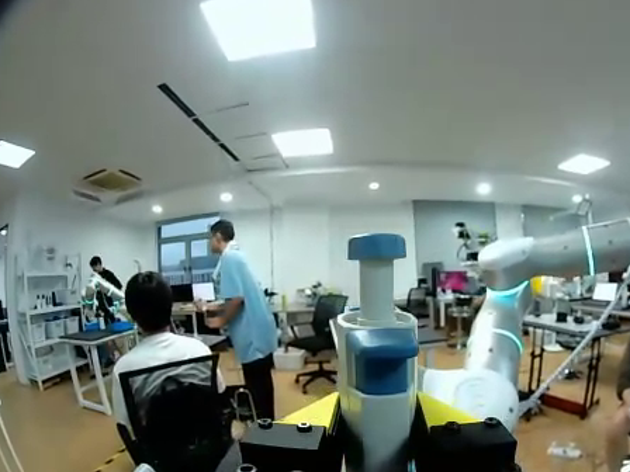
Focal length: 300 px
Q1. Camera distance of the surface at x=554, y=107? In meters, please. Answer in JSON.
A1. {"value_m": 1.89}

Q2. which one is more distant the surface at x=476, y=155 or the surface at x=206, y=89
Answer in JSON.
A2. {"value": "surface at x=476, y=155"}

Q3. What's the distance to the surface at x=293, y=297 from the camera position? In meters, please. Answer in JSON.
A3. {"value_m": 4.93}

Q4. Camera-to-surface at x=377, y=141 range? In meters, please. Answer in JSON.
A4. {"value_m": 3.21}

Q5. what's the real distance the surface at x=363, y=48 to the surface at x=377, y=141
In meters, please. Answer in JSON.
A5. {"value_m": 1.57}

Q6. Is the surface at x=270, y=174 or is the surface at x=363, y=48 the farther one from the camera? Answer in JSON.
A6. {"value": "surface at x=270, y=174"}

